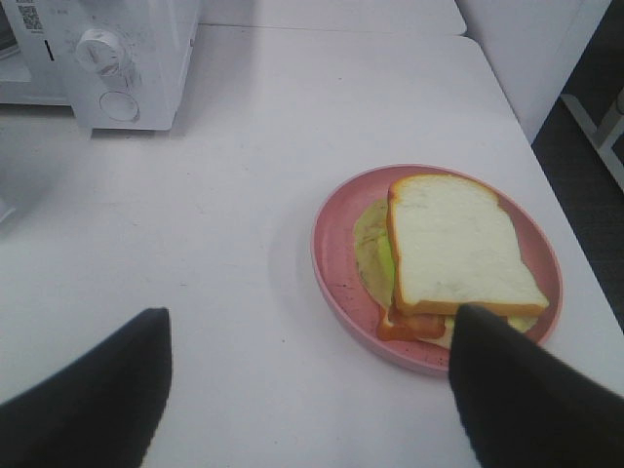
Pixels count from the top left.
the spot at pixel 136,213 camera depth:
45 centimetres
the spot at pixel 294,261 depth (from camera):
43 centimetres
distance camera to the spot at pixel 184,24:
56 centimetres
